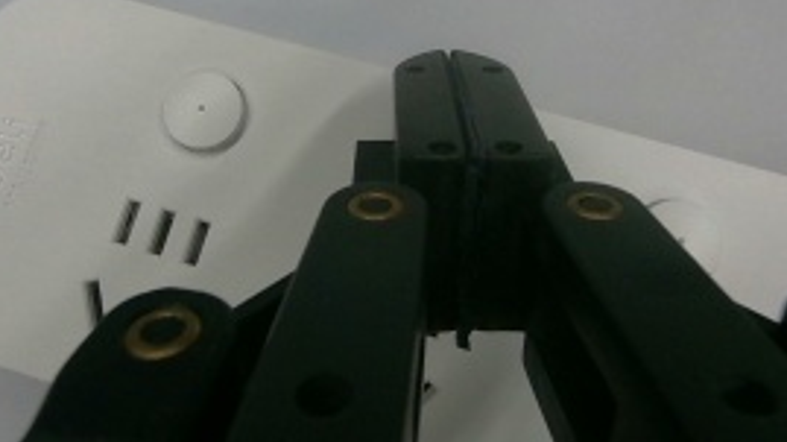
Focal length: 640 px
Query: To move the view from the round button at (203, 106) over to the power strip, should the camera pan right or left?
Result: left
Query: Which side of the round button at (203, 106), right or left, should a spoon go if it must sit between the round button at (203, 106) and the power strip in the picture?
Result: left
